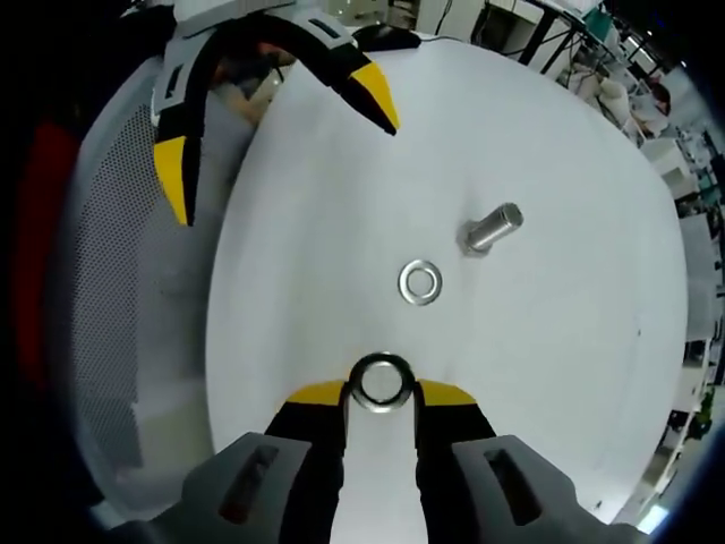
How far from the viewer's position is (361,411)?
17.8cm

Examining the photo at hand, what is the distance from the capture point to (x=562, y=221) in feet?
0.68

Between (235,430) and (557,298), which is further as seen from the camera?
(557,298)

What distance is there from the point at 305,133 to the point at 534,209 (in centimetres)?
25.4

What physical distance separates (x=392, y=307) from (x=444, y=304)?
0.04 metres

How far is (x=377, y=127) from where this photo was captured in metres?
0.21

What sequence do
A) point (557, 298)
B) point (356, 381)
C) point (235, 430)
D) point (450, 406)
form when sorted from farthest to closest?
point (557, 298), point (235, 430), point (356, 381), point (450, 406)

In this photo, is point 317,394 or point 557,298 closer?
point 317,394

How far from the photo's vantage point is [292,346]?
18.4 centimetres

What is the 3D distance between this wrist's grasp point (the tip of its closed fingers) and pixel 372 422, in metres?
0.08

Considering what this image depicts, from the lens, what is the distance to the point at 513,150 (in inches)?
8.49

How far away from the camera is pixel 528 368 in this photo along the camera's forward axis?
18.4 centimetres

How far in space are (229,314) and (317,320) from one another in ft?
0.28

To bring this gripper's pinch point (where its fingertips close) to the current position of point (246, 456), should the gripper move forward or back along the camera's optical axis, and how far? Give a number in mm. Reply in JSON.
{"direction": "back", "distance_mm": 80}

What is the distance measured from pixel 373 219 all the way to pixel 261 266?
10.5cm

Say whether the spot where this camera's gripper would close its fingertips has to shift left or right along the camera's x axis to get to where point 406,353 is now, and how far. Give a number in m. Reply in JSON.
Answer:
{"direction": "right", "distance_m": 0.024}

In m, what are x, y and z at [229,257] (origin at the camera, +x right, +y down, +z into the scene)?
(-0.130, -0.016, 0.193)

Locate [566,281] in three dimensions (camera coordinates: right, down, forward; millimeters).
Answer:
(212, 7, 196)

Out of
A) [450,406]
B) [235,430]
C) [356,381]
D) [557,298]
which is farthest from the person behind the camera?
[557,298]

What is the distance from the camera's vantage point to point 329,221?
19.9 centimetres

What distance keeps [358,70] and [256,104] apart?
189mm

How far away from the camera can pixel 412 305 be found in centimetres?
19.1

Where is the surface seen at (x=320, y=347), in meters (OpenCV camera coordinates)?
(-0.041, 0.058, 0.185)

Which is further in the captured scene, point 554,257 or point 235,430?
point 554,257

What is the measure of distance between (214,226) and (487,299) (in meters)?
0.27

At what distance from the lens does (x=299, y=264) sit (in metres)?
0.19

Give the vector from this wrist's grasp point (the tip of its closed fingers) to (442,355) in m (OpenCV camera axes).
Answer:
(0.055, 0.004, 0.060)
